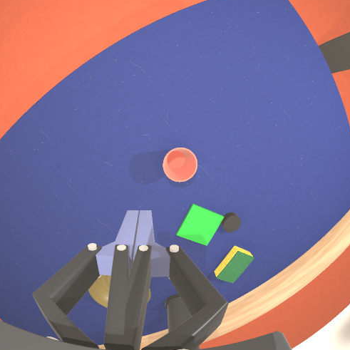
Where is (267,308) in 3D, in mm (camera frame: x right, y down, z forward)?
(315, 433, 492)

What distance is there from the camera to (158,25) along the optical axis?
38.5 cm

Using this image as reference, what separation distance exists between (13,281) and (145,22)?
1604mm

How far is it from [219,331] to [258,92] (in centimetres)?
73.2

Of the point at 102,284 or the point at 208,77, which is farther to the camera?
the point at 102,284

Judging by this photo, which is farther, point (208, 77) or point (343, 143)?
point (343, 143)

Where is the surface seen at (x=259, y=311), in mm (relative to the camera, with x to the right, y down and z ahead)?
(289, 445, 499)

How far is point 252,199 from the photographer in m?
0.509

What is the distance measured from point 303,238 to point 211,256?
352mm

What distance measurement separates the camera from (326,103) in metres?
0.477

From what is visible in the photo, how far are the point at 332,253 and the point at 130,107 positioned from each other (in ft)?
2.604

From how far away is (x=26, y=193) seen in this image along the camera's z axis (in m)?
0.437

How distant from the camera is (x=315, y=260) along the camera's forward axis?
530 mm

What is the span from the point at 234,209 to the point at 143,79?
40.2cm

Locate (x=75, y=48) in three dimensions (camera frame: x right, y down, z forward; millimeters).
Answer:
(-646, -864, 1010)

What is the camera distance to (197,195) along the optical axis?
48.9 centimetres

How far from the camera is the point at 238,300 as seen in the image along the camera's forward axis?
588mm

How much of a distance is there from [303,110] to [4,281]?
1.228 m

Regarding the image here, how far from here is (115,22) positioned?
1002mm

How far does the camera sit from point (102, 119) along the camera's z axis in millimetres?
423
